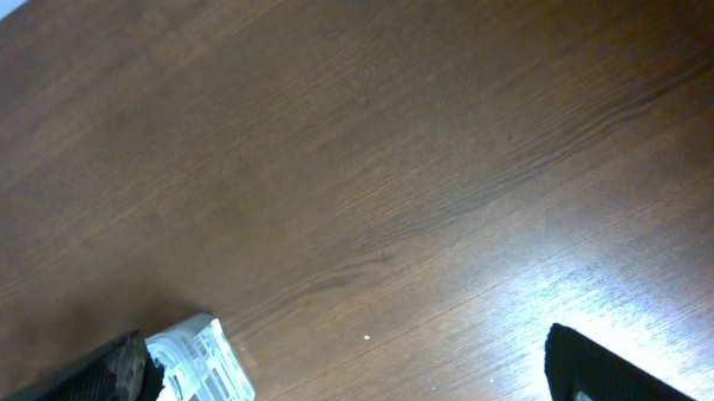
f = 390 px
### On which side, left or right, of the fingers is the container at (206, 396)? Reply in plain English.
Horizontally, the container is offset from the gripper to the left.

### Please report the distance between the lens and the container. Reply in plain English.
The photo places the container at a depth of 31.4 centimeters.

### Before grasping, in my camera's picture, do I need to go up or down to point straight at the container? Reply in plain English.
The gripper, to aim squarely at the container, must move in the image down.

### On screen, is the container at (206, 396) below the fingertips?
Yes.

